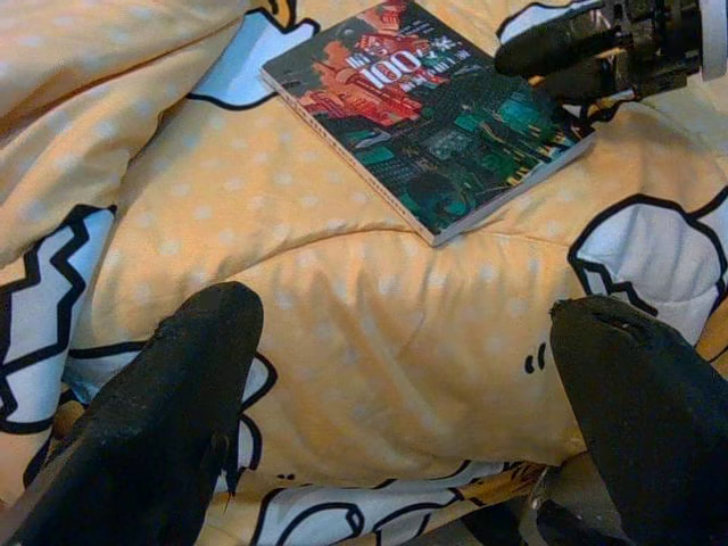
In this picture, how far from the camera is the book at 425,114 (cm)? about 30.7 centimetres
